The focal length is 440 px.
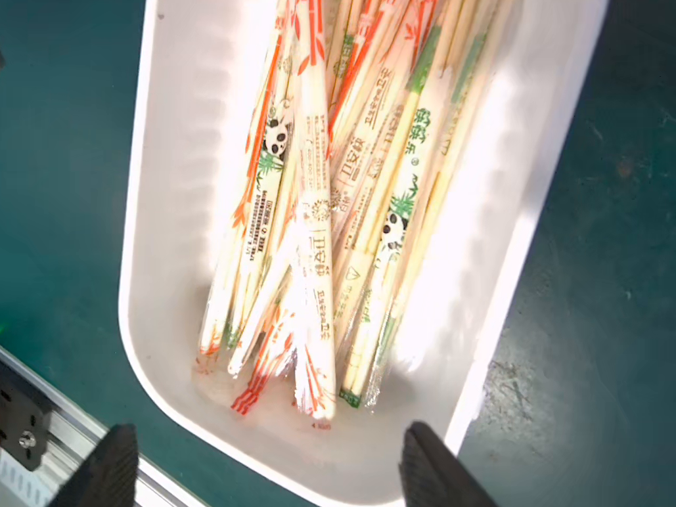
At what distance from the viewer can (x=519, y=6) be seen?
0.638 ft

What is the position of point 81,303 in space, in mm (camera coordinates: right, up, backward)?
(-192, -35, -304)

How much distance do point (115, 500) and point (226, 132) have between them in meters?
0.185

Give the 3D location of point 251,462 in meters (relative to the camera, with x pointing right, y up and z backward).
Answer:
(-0.042, -0.089, -0.208)

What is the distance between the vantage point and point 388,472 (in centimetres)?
20.8

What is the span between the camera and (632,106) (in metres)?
0.197

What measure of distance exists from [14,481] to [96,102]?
1.142ft

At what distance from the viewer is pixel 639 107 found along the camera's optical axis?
196 mm

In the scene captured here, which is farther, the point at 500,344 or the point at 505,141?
the point at 500,344

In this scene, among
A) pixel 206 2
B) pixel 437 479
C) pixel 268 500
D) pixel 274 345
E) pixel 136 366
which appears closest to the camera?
pixel 437 479

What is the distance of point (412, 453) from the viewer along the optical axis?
0.102 meters

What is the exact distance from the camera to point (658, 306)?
21.3cm

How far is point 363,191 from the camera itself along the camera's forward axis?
21.6cm

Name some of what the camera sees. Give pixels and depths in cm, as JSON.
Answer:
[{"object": "paired disposable chopsticks", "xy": [351, 141], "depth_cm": 20.6}]

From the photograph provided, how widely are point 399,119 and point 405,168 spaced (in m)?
0.021

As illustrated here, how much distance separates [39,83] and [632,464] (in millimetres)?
389

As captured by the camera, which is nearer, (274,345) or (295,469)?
(295,469)

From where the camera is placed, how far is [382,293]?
8.81 inches
